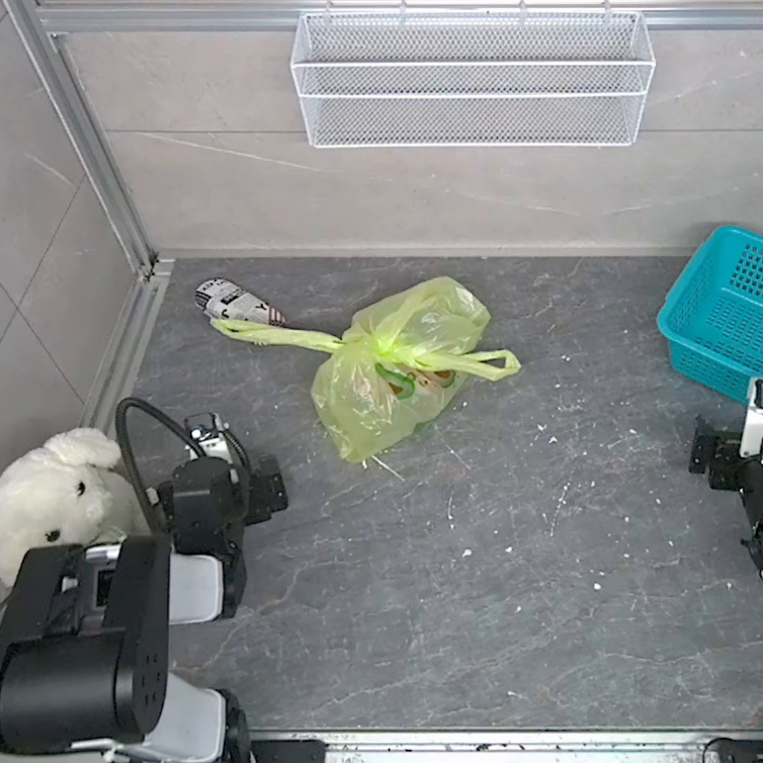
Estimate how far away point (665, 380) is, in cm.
107.6
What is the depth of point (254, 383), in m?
1.08
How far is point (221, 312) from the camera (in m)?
1.12
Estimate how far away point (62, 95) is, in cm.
99.6
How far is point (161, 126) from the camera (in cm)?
108.2
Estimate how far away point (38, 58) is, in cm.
95.4
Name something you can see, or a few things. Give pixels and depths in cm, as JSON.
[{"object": "white wire mesh basket", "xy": [564, 86], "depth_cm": 90.0}]
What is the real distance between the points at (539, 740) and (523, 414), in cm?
40.3
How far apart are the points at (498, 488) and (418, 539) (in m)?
0.12
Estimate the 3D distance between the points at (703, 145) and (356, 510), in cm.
72.4
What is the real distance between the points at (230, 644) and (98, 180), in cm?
69.5
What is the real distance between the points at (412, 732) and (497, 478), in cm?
31.4
